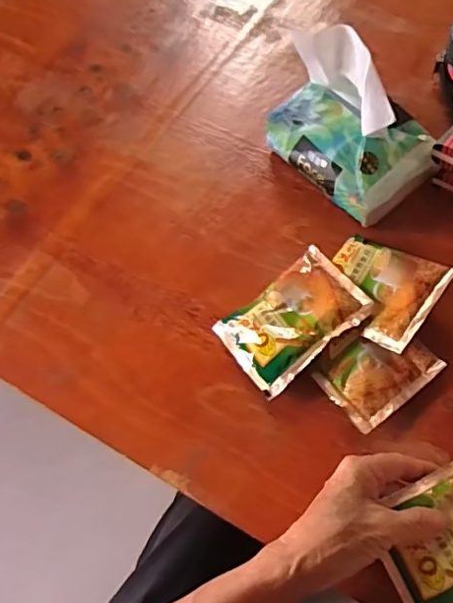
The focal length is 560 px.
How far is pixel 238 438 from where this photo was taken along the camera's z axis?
1.473 feet

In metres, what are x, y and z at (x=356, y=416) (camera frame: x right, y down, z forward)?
(0.102, 0.090, 0.420)

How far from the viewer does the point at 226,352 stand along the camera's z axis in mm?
481

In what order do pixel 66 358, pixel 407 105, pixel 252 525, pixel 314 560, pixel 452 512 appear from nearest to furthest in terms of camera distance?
pixel 314 560 → pixel 452 512 → pixel 252 525 → pixel 66 358 → pixel 407 105

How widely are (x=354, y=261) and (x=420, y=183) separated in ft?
0.36

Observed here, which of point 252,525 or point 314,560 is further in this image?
point 252,525

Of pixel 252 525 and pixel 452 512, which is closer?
pixel 452 512

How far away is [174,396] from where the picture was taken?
1.561 ft

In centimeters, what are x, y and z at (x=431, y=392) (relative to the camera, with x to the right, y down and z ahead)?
(16.7, 7.4, 42.9)

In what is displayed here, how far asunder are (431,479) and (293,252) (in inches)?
9.25

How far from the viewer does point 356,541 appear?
329 millimetres

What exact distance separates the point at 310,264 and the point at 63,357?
228 mm

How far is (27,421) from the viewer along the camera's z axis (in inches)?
40.30

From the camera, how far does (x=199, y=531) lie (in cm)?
50.7

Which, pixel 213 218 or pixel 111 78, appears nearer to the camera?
pixel 213 218

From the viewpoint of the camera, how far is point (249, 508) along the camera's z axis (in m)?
0.42

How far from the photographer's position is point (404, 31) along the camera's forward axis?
24.20 inches

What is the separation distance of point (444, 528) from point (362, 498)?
6.7 cm

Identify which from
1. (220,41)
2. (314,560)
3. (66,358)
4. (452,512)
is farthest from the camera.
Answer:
(220,41)

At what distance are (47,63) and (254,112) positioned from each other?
0.826 ft

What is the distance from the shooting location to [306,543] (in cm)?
33.2

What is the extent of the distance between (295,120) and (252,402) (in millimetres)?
260

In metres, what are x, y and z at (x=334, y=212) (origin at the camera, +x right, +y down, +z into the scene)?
(0.105, -0.083, 0.532)
